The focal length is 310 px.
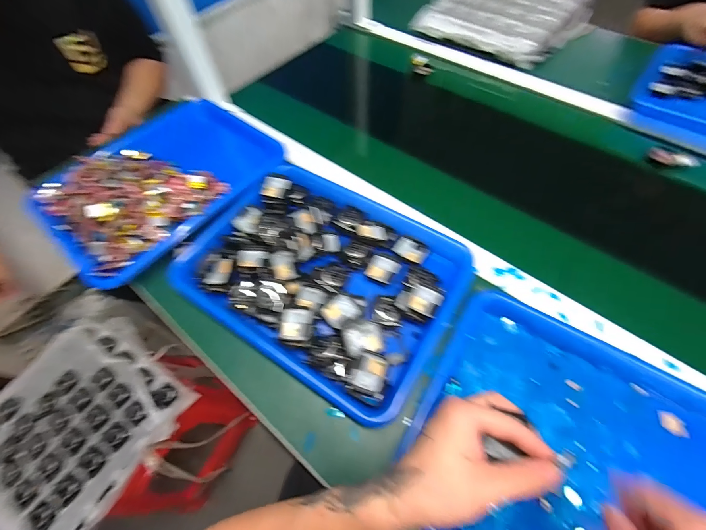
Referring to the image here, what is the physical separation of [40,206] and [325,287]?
1.478 feet

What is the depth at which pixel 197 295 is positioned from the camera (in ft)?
1.292

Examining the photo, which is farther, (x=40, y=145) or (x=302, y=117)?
(x=40, y=145)

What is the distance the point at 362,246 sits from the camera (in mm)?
427

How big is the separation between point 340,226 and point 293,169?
0.129 meters

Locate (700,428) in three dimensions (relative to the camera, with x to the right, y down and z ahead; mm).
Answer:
(342, 161, 307)

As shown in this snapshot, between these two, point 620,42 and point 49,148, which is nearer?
point 620,42

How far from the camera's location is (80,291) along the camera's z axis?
3.952 feet

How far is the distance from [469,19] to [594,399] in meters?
0.757

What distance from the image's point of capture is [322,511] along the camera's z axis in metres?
0.237

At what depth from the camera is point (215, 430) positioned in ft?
2.664

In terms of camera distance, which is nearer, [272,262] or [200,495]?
[272,262]

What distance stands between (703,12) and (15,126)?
145.6 centimetres

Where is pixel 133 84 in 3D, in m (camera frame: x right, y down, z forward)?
(-0.504, -0.414, 0.716)

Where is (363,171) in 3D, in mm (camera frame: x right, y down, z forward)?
(23, -206, 684)

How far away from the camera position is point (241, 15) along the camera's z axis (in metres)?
1.081

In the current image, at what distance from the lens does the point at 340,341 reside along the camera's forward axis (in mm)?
357

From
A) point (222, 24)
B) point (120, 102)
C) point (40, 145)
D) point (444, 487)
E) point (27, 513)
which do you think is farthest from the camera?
point (222, 24)

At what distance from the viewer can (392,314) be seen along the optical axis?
0.378 m

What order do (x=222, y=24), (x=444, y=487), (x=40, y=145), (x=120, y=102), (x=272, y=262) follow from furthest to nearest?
1. (x=222, y=24)
2. (x=40, y=145)
3. (x=120, y=102)
4. (x=272, y=262)
5. (x=444, y=487)

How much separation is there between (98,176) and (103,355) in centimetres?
39.8

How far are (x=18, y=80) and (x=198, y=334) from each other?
0.796 meters

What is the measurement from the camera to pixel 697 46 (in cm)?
59.1
